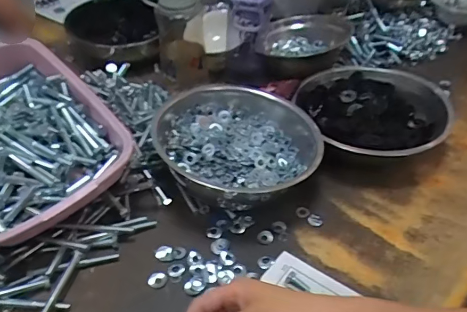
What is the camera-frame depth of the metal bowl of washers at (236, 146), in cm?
66.3
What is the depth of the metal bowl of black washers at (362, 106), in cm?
73.7
